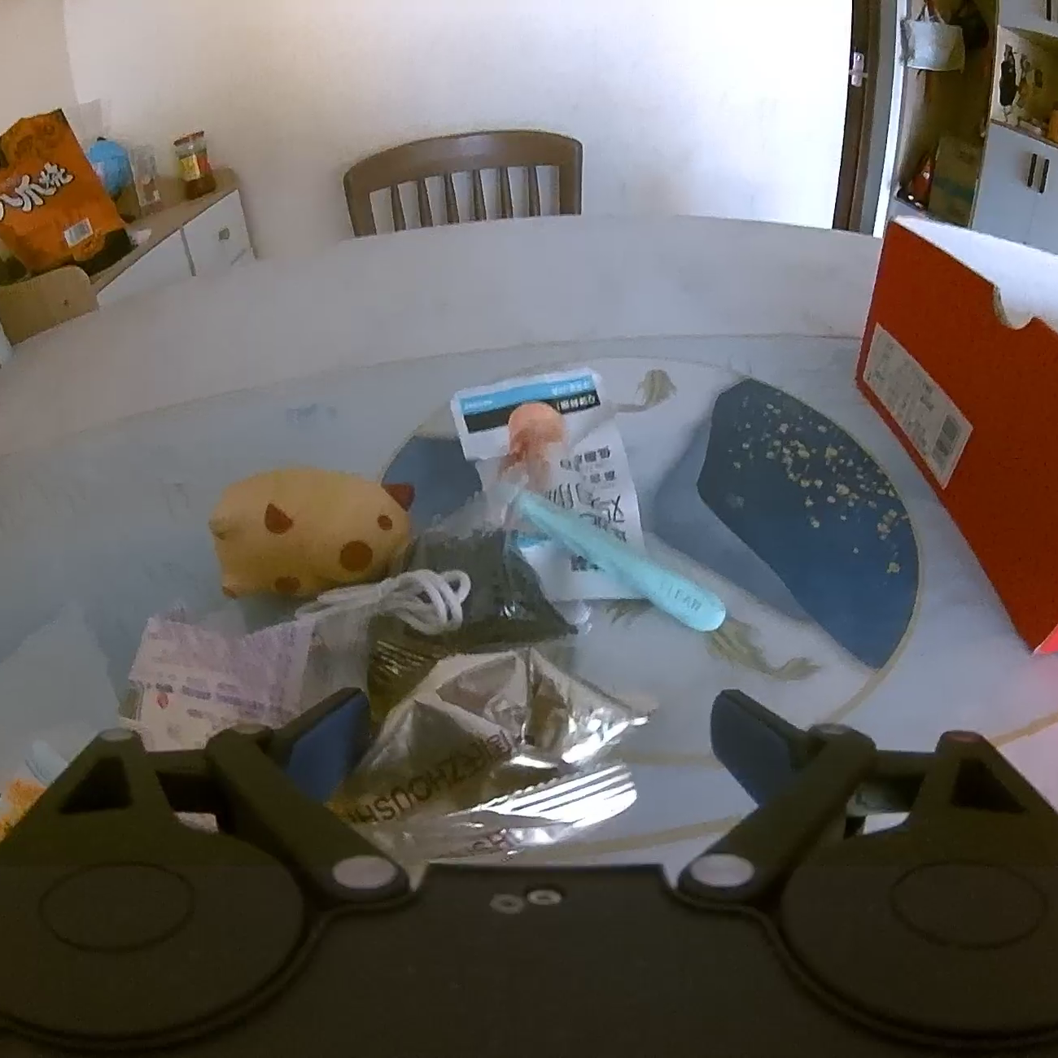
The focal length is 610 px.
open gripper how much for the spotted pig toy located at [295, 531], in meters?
0.05
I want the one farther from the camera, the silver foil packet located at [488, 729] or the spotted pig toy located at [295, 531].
spotted pig toy
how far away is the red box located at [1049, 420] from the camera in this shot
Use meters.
0.17
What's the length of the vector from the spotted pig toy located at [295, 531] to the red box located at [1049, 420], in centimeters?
28
